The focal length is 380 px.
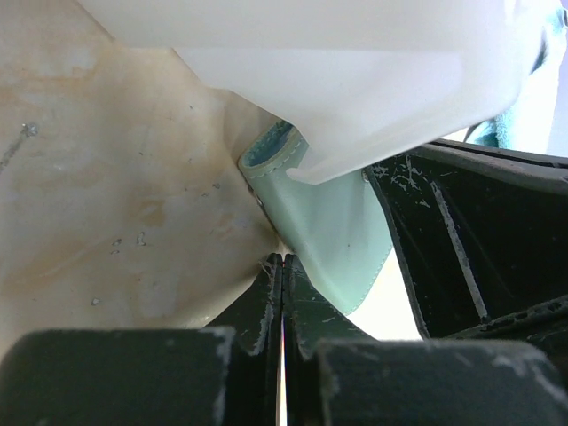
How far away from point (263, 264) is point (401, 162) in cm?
6.4

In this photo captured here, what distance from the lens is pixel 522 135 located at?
0.318m

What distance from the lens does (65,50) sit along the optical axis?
0.254ft

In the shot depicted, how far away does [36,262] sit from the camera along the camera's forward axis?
8.4 cm

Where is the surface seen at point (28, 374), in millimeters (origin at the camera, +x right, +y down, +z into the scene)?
(-22, 14, 32)

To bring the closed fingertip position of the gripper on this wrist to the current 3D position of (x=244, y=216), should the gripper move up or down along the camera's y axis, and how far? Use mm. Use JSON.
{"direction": "up", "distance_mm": 18}

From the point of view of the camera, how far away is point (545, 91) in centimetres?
32.1

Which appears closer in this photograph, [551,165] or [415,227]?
[551,165]

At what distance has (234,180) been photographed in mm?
125

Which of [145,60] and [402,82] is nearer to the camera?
[402,82]

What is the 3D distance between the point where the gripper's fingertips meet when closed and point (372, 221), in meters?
0.047

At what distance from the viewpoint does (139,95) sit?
0.092m

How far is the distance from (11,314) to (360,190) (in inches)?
4.81

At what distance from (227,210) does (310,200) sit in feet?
0.103

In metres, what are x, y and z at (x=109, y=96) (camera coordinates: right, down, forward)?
(-0.040, -0.027, 0.087)

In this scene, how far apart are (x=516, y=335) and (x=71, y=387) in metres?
0.100

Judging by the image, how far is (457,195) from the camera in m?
0.117

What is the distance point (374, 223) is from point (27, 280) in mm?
132

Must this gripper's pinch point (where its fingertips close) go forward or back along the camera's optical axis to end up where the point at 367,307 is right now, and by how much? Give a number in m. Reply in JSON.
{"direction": "forward", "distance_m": 0.097}

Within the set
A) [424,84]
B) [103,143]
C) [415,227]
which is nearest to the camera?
[424,84]

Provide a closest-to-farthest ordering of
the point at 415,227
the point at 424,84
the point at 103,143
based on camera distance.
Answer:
the point at 424,84
the point at 103,143
the point at 415,227

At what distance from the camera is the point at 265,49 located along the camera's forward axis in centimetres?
7.3

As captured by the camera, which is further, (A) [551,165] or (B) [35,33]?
(A) [551,165]

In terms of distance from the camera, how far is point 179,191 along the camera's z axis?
10.9cm

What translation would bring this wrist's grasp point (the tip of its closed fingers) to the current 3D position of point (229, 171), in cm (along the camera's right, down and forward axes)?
(-1.7, -3.2, -2.7)

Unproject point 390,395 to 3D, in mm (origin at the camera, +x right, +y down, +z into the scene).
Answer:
(9, 15, 32)

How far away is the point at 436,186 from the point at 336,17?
3.10 inches
